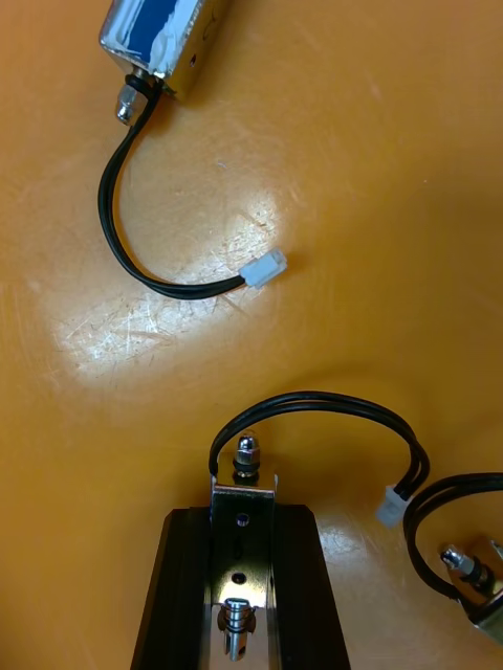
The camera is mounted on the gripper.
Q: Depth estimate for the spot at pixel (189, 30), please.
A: About 75 millimetres.
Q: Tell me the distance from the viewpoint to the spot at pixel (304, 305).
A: About 95 millimetres.
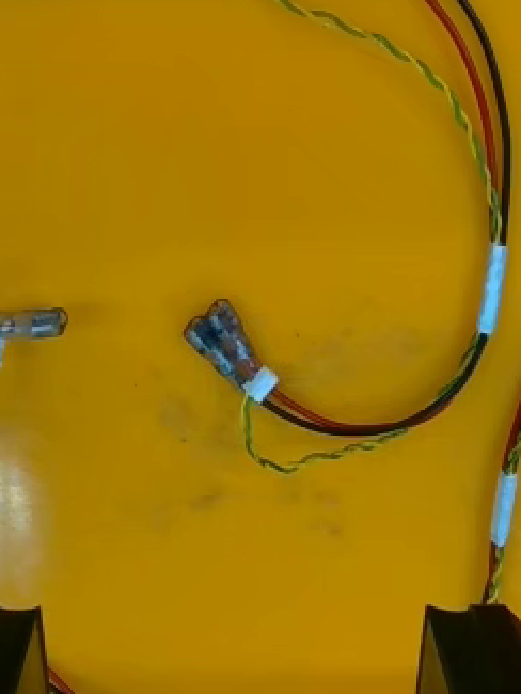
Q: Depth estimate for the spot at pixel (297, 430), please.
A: About 238 millimetres.
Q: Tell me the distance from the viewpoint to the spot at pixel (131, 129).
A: About 199 millimetres.
